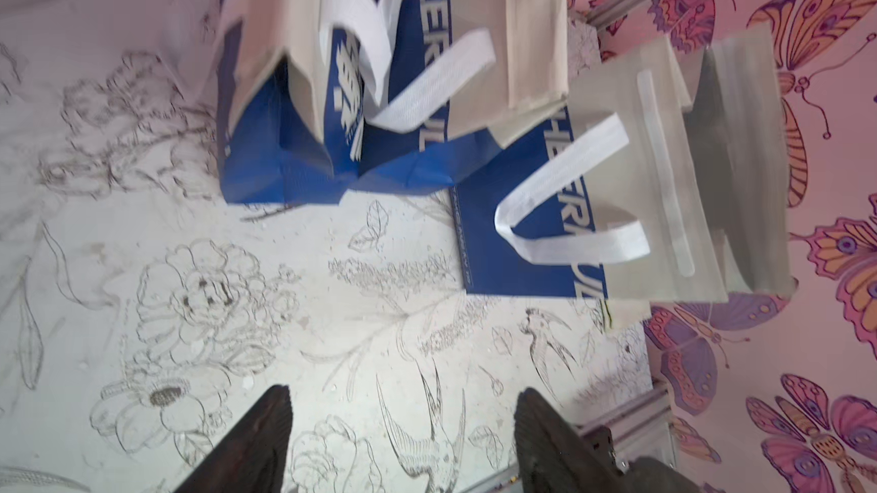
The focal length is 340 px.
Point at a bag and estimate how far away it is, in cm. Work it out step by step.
Pixel: (656, 189)
Opposite edges: (611, 61), (629, 299)
Apparent size = sqrt((629 - 611)**2 + (299 - 61)**2) = 239 px
True size ~ 19.7 cm
Distance from the camera = focal length * true size / apparent size = 340 * 19.7 / 239 = 28.0 cm
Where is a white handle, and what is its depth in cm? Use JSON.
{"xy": [612, 246], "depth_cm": 28.7}
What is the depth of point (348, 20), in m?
0.17
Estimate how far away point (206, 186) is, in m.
0.34
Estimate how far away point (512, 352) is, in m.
0.50
